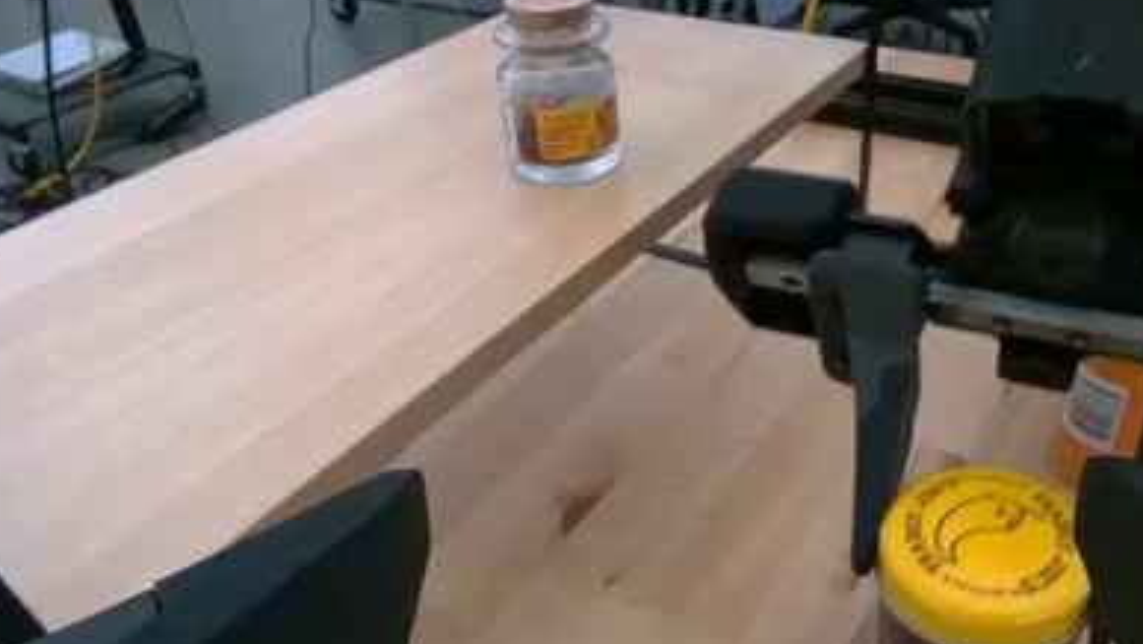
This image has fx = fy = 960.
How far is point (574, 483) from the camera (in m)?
0.426
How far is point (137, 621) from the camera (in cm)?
6.8
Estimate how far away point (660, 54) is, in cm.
44.6
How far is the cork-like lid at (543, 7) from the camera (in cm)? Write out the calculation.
Physical size: about 2.8 cm
Edge pixels: (507, 13), (592, 1)
Size in the image = sqrt((592 - 507)^2 + (13 - 1)^2) = 86 px
Depth = focal length * physical size / size in the image = 960 * 2.8 / 86 = 31.3 cm
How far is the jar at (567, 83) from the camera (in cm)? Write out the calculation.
Physical size: about 3.8 cm
Edge pixels: (499, 90), (611, 79)
Size in the image = sqrt((611 - 499)^2 + (90 - 79)^2) = 113 px
Depth = focal length * physical size / size in the image = 960 * 3.8 / 113 = 32.3 cm
